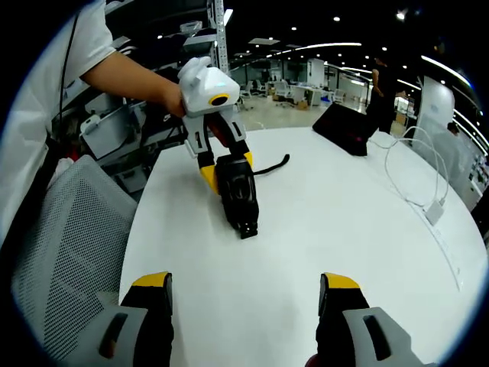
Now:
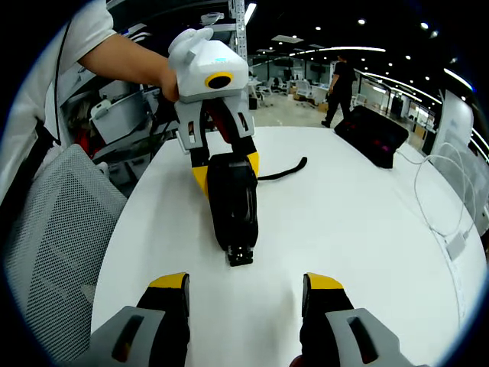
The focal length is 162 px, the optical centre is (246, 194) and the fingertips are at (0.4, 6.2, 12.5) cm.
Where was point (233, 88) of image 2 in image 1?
[228, 104]
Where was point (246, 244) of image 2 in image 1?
[251, 220]
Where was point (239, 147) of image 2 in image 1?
[236, 149]
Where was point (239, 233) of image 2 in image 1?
[245, 211]
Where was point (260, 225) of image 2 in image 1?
[259, 208]
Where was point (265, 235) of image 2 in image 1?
[264, 214]
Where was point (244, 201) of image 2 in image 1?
[248, 186]
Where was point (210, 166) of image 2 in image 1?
[217, 164]
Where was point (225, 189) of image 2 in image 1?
[232, 179]
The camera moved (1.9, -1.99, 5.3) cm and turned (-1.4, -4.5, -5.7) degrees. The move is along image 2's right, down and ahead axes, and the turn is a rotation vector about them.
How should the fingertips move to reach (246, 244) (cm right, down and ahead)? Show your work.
Match in image 1: (251, 220)
Lens distortion: small
With the camera's turn undone = (251, 220) rotated by (1.4, 4.5, 5.7) degrees = (261, 217)
Parallax in y = 217 - 244 = -27 px
Pixels from centre = 217 - 194 = 23 px
Depth = (focal length × move down - pixels from centre × move ahead) / parallax = (162 × (-1.99) - 23 × 5.3) / (-27) = (-322.38 - 121.9) / (-27) = -444.28 / (-27) = 16.5 cm
Right of the camera = (x - centre x) × depth / focal length = (246 - 246) × 16.5 / 162 = 0.0 cm
Down from the camera = (y - centre y) × depth / focal length = (244 - 194) × 16.5 / 162 = 5.1 cm
Offset = (right, down, depth) - fingertips = (0.0, 5.1, 16.5) - (0.4, 6.2, 12.5) = (-0.4, -1.1, 4.0) cm
Would the fingertips close on that exact spot? no
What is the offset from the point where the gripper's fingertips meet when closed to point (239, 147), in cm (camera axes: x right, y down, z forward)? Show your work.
Match in image 1: (236, 149)
Lens distortion: small
With the camera's turn undone = (236, 149) rotated by (1.4, 4.5, 5.7) degrees = (253, 145)
Parallax in x = 253 - 239 = 14 px
Pixels from centre = 253 - 246 = 7 px
Depth = (focal length × move right - pixels from centre × move ahead) / parallax = (162 × 1.9 - 7 × 5.3) / 14 = (307.8 - 37.1) / 14 = 270.7 / 14 = 19.3 cm
Right of the camera ≈ -0.9 cm
Down from the camera ≈ -5.8 cm
Offset = (right, down, depth) - fingertips = (-0.9, -5.8, 19.3) - (0.4, 6.2, 12.5) = (-1.3, -12.0, 6.8) cm
Would the fingertips close on that exact spot? no
